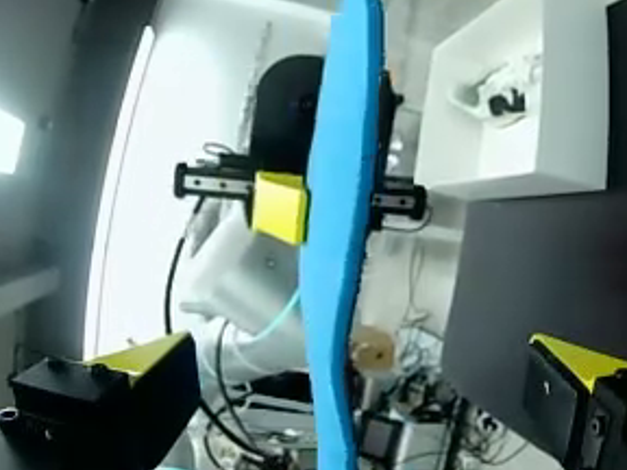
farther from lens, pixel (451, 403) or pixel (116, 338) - Pixel (116, 338).
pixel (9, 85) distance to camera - 3.26 m.
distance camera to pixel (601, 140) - 0.55 m.
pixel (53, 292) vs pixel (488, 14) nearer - Pixel (488, 14).
